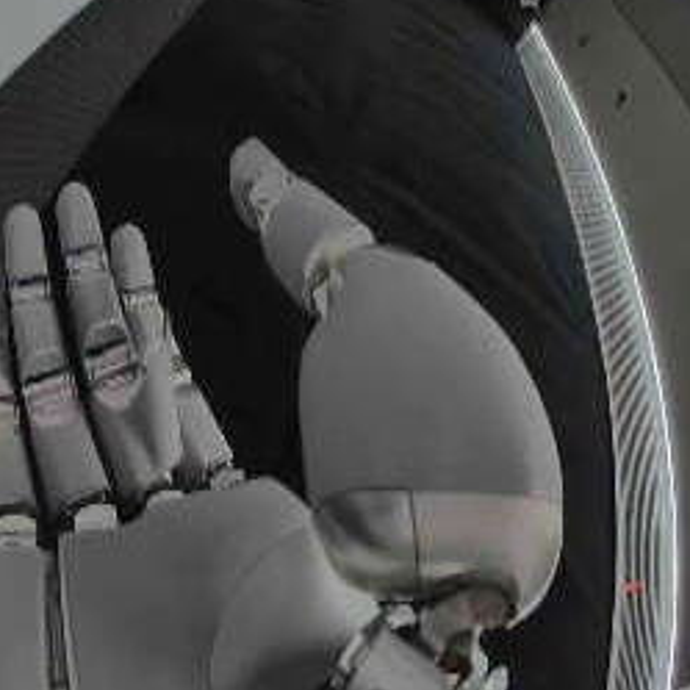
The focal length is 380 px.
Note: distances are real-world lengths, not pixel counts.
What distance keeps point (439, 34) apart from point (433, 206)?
97.3 centimetres

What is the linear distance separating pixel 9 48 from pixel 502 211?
1.564 metres

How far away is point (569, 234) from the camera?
1741 millimetres

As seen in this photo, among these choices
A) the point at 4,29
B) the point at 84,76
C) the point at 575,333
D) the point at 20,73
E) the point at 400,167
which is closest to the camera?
the point at 4,29

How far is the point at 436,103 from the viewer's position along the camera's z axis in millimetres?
1384

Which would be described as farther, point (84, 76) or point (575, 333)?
point (575, 333)

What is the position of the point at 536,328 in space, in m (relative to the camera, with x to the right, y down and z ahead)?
(0.709, -0.028, 1.338)

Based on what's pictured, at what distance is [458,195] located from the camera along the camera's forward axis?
4.210 feet

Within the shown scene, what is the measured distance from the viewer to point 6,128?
15.0cm

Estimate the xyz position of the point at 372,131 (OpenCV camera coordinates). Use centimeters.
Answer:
(10.7, -53.5, 113.2)

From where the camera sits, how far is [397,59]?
133.7cm

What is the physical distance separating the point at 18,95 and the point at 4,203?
0.069 metres

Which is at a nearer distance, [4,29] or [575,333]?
[4,29]

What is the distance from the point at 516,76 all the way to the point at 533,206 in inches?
37.55

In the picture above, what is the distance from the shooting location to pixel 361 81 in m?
1.173

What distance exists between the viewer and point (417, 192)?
3.816 feet

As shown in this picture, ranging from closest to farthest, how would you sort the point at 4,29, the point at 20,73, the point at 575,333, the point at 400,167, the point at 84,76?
the point at 4,29 < the point at 20,73 < the point at 84,76 < the point at 400,167 < the point at 575,333

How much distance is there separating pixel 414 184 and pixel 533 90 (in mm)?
1671

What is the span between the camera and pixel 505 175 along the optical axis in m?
1.520

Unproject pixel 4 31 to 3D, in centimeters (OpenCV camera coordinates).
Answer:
(-16.4, -12.3, 10.5)

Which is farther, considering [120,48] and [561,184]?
[561,184]

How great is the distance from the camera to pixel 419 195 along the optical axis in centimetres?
116.8

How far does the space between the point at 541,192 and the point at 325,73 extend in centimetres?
118.4
